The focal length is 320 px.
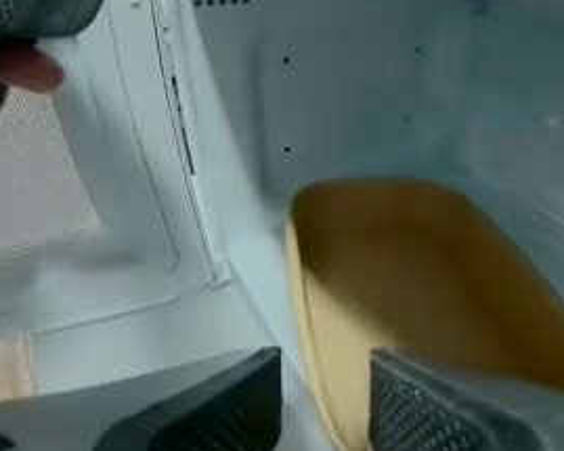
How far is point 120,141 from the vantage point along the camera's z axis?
0.530 ft

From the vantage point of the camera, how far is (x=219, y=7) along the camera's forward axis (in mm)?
129

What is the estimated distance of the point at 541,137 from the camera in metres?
0.22

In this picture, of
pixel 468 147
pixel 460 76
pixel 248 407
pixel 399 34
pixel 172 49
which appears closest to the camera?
pixel 248 407

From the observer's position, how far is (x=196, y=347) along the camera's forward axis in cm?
22.5

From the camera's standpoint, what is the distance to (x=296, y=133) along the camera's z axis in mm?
220

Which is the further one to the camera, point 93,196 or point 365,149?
point 365,149

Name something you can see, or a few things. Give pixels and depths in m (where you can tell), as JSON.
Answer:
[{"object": "microwave", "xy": [562, 93], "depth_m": 0.189}, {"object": "container", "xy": [441, 282]}]

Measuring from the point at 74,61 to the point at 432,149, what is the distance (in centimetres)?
30.1

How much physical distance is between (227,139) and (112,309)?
6.40 inches

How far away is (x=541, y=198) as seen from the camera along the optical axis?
0.757ft

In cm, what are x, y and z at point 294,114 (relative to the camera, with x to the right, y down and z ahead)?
(0.8, -7.7, 21.0)

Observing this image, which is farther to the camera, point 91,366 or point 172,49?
point 91,366

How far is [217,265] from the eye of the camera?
24.2 centimetres

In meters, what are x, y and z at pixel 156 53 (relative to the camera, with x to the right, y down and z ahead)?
(-0.063, -0.081, 0.137)

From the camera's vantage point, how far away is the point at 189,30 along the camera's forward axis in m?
0.13

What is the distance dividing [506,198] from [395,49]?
0.588ft

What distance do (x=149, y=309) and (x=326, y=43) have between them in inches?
9.30
